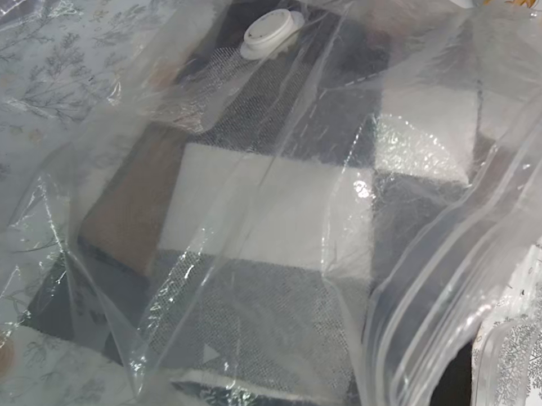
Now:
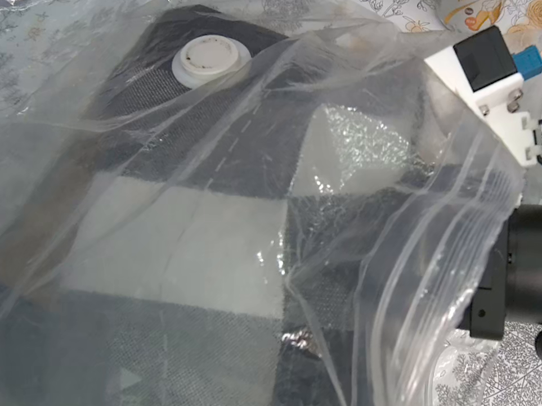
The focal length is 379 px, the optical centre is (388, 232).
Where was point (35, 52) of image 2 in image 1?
[99, 32]
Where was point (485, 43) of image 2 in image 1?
moved
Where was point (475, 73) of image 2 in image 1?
moved
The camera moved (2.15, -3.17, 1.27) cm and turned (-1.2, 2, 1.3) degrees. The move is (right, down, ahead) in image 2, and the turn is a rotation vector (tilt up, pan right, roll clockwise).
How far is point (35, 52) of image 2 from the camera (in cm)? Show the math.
In image 1: (99, 32)
Lens distortion: small, but non-square pixels can throw off triangulation
Estimated depth: about 35.1 cm
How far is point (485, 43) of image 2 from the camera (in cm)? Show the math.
In image 1: it moved, so can't triangulate
Estimated depth: about 19.4 cm
